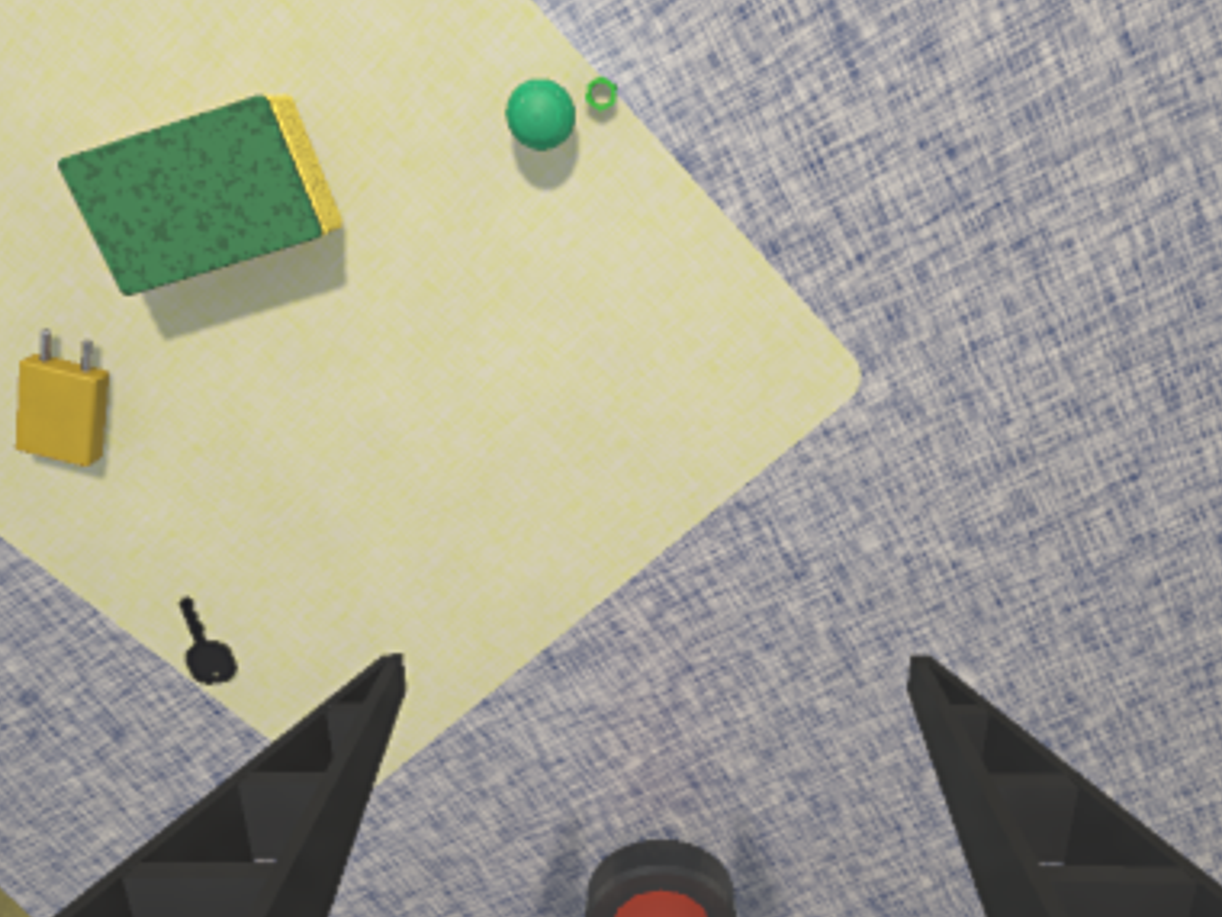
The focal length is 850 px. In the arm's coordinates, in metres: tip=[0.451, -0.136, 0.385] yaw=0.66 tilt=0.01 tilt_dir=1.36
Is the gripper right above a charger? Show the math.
Charger: at (62, 407)
Where the gripper would land: (650, 265)
Offset right in the picture ≈ -0.280 m
Offset up in the picture ≈ -0.065 m
Picture right, in the arm's axes = (cos(yaw), sin(yaw)) = (cos(0.66), sin(0.66)) = (0.790, 0.613)
Picture up, in the arm's axes = (-sin(yaw), cos(yaw)) = (-0.613, 0.790)
Move = offset right * picture right + offset up * picture up = -0.280 * (0.790, 0.613) + (-0.065) * (-0.613, 0.790) = (-0.181, -0.223) m
Target = tip + move = (0.451, -0.136) + (-0.181, -0.223) = (0.270, -0.359) m
Length of the move = sqrt((-0.181)^2 + (-0.223)^2) = 0.287 m
Lined up (within 0.02 m)? 0.287 >= 0.02, so no
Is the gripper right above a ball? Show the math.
Ball: at (541, 114)
Where the gripper would land: (650, 265)
Offset right in the picture ≈ -0.044 m
Offset up in the picture ≈ 0.069 m
Picture right, in the arm's axes = (cos(yaw), sin(yaw)) = (cos(0.66), sin(0.66)) = (0.790, 0.613)
Picture up, in the arm's axes = (-sin(yaw), cos(yaw)) = (-0.613, 0.790)
Move = offset right * picture right + offset up * picture up = -0.044 * (0.790, 0.613) + 0.069 * (-0.613, 0.790) = (-0.077, 0.028) m
Target = tip + move = (0.451, -0.136) + (-0.077, 0.028) = (0.374, -0.108) m
Length of the move = sqrt((-0.077)^2 + 0.028^2) = 0.082 m
Lined up (within 0.02 m)? 0.082 >= 0.02, so no
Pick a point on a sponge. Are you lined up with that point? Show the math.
Sponge: at (204, 191)
Where the gripper would land: (650, 265)
Offset right in the picture ≈ -0.186 m
Offset up in the picture ≈ 0.038 m
Picture right, in the arm's axes = (cos(yaw), sin(yaw)) = (cos(0.66), sin(0.66)) = (0.790, 0.613)
Picture up, in the arm's axes = (-sin(yaw), cos(yaw)) = (-0.613, 0.790)
Move = offset right * picture right + offset up * picture up = -0.186 * (0.790, 0.613) + 0.038 * (-0.613, 0.790) = (-0.170, -0.084) m
Target = tip + move = (0.451, -0.136) + (-0.170, -0.084) = (0.281, -0.220) m
Length of the move = sqrt((-0.170)^2 + (-0.084)^2) = 0.190 m
Lined up (within 0.02 m)? 0.190 >= 0.02, so no
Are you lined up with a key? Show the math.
Key: at (204, 651)
Where the gripper would land: (650, 265)
Offset right in the picture ≈ -0.241 m
Offset up in the picture ≈ -0.211 m
Picture right, in the arm's axes = (cos(yaw), sin(yaw)) = (cos(0.66), sin(0.66)) = (0.790, 0.613)
Picture up, in the arm's axes = (-sin(yaw), cos(yaw)) = (-0.613, 0.790)
Move = offset right * picture right + offset up * picture up = -0.241 * (0.790, 0.613) + (-0.211) * (-0.613, 0.790) = (-0.061, -0.314) m
Target = tip + move = (0.451, -0.136) + (-0.061, -0.314) = (0.390, -0.450) m
Length of the move = sqrt((-0.061)^2 + (-0.314)^2) = 0.320 m
Lined up (within 0.02 m)? 0.320 >= 0.02, so no
